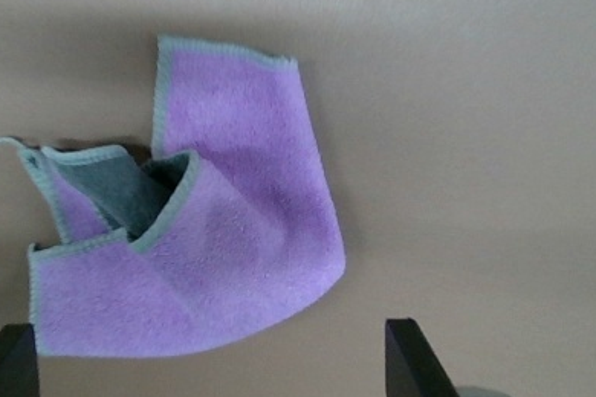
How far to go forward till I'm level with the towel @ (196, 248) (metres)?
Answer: 0.101 m.
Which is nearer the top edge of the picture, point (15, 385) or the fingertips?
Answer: The fingertips.
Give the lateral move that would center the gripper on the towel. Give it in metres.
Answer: 0.014 m to the left.
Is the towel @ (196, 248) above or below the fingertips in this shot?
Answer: Above.
